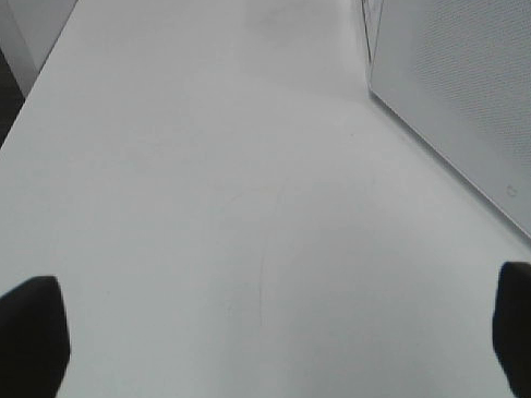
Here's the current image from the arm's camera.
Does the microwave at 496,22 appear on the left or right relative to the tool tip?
Right.
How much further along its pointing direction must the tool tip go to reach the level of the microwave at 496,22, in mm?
274 mm.
